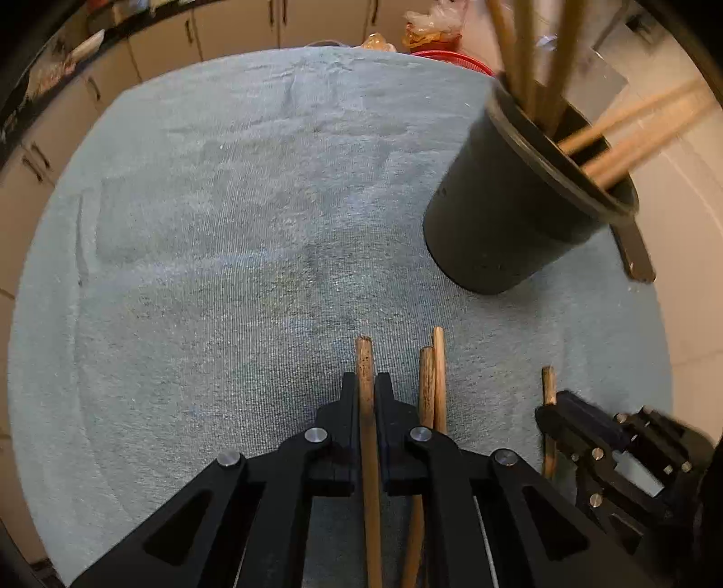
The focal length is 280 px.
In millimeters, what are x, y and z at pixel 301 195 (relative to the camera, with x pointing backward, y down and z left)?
(-149, -67, 35)

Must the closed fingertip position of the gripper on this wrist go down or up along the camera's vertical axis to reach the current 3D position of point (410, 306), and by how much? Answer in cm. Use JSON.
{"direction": "up", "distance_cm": 3.7}

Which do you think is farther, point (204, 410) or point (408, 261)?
point (408, 261)

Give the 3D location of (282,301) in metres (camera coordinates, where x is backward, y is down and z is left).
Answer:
(-0.130, -0.005, 0.038)

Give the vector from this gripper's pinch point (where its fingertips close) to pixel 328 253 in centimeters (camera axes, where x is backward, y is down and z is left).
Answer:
(-0.9, -6.4, 1.7)

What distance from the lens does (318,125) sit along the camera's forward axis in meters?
0.170

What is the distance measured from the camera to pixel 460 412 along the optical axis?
0.124 m

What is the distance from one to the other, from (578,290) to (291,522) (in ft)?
0.711

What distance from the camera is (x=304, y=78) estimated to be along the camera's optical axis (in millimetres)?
192

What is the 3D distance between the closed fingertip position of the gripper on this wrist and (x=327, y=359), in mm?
20

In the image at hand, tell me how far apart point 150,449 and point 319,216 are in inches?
6.18

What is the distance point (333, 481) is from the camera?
6.3 cm

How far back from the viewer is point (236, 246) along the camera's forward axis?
5.32 inches

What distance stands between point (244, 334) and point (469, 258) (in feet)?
0.370

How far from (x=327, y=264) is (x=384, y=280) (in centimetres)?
3.0

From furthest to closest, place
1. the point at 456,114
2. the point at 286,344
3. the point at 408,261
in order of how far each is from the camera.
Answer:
1. the point at 456,114
2. the point at 408,261
3. the point at 286,344

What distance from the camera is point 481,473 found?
0.203 ft

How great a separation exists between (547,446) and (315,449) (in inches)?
5.41

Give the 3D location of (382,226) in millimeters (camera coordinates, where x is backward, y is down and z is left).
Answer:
(-149, -46, -12)

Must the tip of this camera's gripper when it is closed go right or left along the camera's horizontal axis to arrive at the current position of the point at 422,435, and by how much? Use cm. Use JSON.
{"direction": "right", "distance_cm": 1.8}

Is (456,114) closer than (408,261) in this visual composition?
No

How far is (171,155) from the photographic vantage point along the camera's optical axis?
15.0 centimetres

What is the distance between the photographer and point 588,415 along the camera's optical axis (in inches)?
4.08

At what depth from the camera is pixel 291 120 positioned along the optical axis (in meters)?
0.170

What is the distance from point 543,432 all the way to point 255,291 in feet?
0.578

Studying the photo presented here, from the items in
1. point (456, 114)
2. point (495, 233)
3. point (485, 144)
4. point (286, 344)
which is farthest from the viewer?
point (456, 114)

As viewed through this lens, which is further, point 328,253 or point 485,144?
point 328,253
